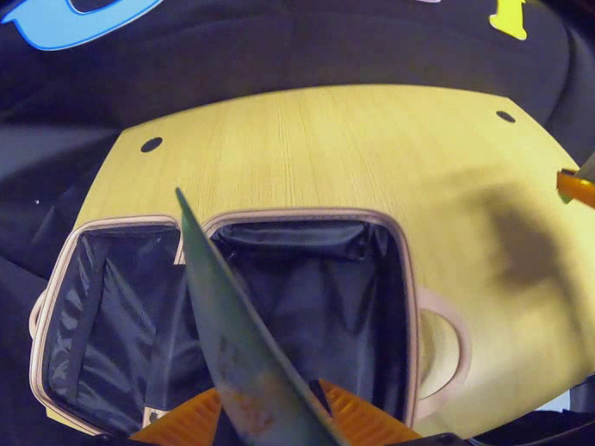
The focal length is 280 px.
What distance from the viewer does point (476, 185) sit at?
0.40 m

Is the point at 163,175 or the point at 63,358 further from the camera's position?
the point at 163,175

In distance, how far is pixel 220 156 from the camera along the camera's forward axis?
0.48m

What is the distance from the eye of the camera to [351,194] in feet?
1.33

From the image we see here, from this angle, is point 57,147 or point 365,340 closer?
point 365,340

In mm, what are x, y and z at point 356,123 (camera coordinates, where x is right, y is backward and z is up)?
(118, -504, 224)

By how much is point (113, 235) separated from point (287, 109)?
439 millimetres

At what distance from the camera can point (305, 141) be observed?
0.48m

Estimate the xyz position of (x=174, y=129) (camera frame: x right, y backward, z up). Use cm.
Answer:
(-27.0, -54.9, 25.0)

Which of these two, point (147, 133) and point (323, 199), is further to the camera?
point (147, 133)

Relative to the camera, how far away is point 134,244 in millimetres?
301

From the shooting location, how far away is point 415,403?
0.16m

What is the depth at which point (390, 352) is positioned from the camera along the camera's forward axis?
0.21 m

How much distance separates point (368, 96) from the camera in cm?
56.5

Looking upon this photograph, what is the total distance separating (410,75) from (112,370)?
0.85 metres

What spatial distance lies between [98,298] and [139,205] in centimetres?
21.8

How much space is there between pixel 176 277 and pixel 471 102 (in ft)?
2.69

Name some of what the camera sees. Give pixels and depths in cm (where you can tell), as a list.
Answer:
- flat greenish skin care sachet (234,331)
- pink suitcase (405,288): 22.6 cm
